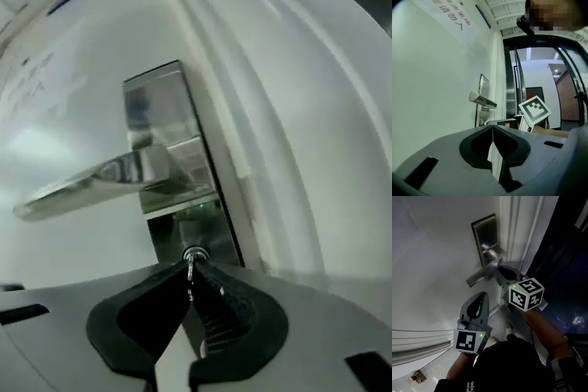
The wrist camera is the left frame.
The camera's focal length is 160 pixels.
[request] distance from camera to the surface at column 189, row 57? A rough figure will do.
[reply] 0.14 metres.
[request] distance from camera to the surface at column 197, row 50? A rough figure will do.
[reply] 0.13 metres.
[request] distance from camera to the surface at column 125, row 91? A rough figure will do.
[reply] 0.15 metres.
[request] distance from camera to the surface at column 98, row 87? A rough figure will do.
[reply] 0.17 metres.
[request] distance from camera to the surface at column 45, row 150? A rough figure will do.
[reply] 0.17 metres.
[request] distance from camera to the surface at column 101, row 155? A rough figure will do.
[reply] 0.16 metres.
[request] I want to know how far the surface at column 296, row 149 is from the camera. A rough figure will do.
[reply] 0.09 metres.
